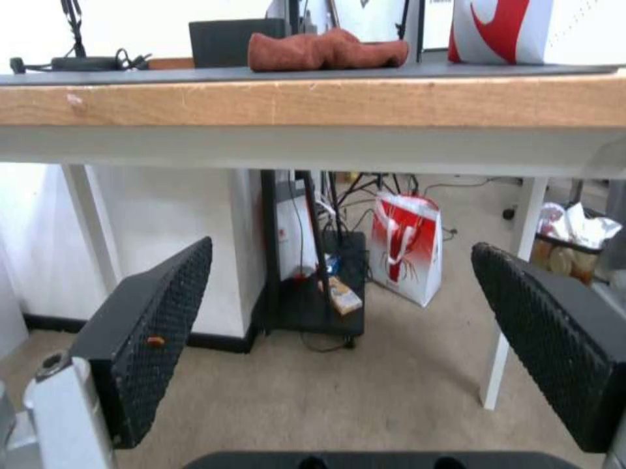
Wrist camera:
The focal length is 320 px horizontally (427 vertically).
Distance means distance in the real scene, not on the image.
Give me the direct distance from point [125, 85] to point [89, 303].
124.0 centimeters
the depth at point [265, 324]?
116.6 centimeters
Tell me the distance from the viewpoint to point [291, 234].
123.6 centimeters
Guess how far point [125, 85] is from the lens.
24.0 centimeters
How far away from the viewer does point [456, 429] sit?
90.4 centimeters
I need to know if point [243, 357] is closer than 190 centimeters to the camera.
yes
